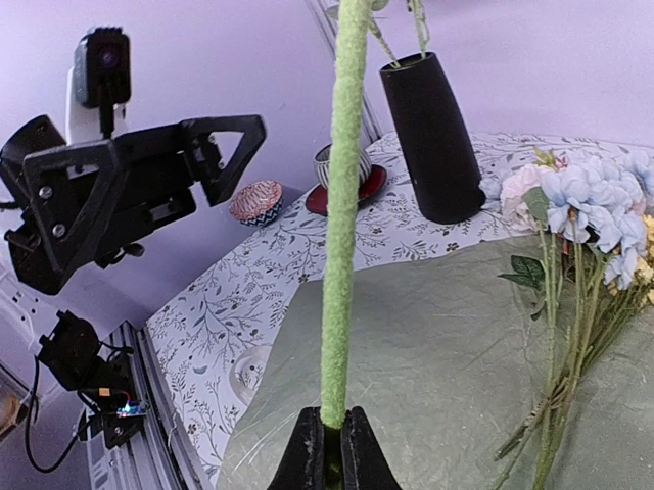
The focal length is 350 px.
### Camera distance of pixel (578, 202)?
Somewhere near 9.5 in.

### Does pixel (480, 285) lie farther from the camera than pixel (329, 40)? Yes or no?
no

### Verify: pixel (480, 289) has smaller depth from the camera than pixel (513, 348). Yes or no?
no

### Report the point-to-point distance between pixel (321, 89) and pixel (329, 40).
About 5.0 in apart.

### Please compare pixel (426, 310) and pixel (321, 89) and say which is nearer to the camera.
I'd say pixel (426, 310).

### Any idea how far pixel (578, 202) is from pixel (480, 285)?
Roughly 5.2 in.

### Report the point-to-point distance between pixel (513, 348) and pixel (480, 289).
It comes to 3.1 in.

